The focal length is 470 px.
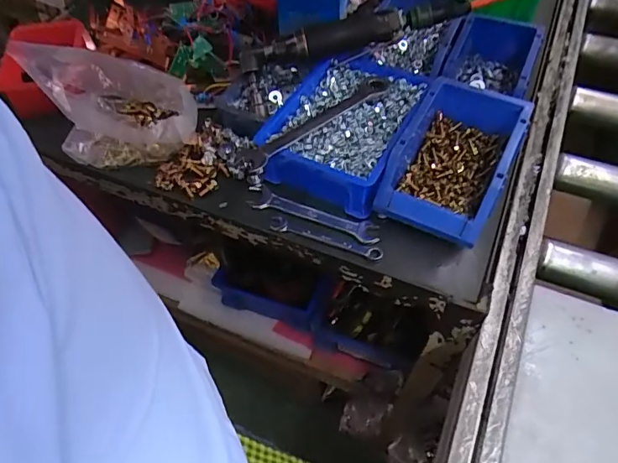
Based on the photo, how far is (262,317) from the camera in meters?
0.885

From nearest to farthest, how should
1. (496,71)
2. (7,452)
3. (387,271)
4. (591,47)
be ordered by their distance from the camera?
(7,452), (387,271), (496,71), (591,47)

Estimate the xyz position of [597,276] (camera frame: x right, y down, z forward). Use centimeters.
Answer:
(31.3, 4.9, 50.9)

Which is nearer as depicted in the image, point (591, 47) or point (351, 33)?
point (351, 33)

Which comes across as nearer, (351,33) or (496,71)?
(351,33)

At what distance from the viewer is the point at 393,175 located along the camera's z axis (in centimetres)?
49.9

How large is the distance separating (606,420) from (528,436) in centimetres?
7.3

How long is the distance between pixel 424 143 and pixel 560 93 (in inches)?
10.03

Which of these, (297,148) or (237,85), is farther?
(237,85)

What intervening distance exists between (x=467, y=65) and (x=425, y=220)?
27.7 cm

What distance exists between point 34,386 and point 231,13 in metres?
0.626

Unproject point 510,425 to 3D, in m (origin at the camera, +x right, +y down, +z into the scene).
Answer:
(0.177, 0.170, 0.410)

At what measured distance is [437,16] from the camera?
56.4cm

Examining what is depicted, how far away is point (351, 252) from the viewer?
50.2 centimetres

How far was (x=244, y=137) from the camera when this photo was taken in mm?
582

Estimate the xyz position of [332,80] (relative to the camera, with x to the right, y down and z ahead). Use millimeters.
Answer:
(30, -187, 583)

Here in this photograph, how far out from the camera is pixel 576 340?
1.481ft

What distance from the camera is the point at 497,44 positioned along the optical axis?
0.626m

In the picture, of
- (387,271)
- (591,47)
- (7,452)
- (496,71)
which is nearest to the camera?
(7,452)

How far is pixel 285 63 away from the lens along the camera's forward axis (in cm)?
60.0

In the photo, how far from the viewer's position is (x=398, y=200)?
50.5 cm

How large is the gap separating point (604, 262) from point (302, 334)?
51.8 centimetres

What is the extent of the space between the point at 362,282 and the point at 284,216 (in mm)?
115
